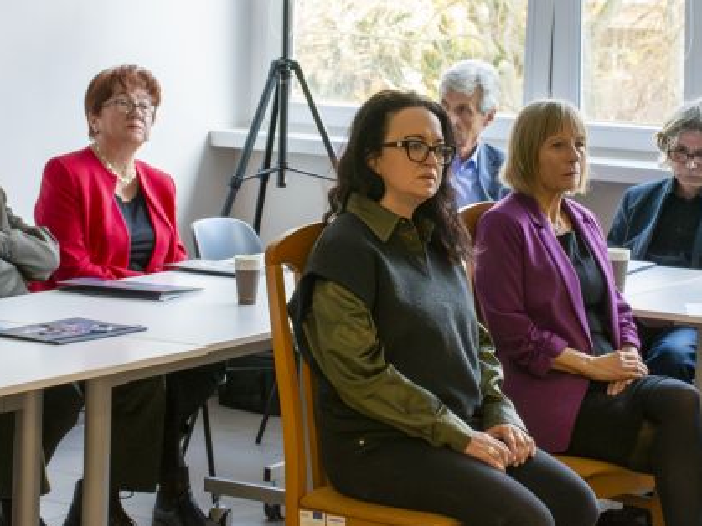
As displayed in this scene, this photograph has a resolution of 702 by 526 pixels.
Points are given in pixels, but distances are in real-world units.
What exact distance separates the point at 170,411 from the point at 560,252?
4.11 feet

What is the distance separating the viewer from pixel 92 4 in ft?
19.0

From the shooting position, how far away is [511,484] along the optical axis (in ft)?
10.2

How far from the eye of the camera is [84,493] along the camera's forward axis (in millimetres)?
3492

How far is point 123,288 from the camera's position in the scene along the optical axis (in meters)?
4.09

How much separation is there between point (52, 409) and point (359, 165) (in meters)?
1.23

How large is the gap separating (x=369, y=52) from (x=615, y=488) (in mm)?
3167

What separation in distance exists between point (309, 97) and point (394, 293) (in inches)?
115

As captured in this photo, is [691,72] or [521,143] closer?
[521,143]

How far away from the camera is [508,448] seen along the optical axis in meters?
3.22

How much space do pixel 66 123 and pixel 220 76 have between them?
0.95 meters

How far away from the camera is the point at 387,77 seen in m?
6.42

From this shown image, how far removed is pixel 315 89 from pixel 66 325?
317cm

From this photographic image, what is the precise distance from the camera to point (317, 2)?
21.3ft

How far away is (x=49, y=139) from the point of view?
222 inches

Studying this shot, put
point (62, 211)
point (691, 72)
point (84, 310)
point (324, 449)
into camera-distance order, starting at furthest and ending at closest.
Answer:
point (691, 72) > point (62, 211) > point (84, 310) > point (324, 449)

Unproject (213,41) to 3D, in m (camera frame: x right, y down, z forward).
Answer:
(-0.54, -0.87, 6.43)

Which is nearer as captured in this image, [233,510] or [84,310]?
[84,310]

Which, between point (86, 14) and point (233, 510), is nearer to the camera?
point (233, 510)

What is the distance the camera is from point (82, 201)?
4.71 metres

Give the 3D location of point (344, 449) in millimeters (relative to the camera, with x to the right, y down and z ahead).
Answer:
(-12, 357, 3169)

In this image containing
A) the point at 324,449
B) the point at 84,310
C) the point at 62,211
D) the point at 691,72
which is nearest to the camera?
the point at 324,449

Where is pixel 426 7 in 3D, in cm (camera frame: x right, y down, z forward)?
(29, -97, 624)
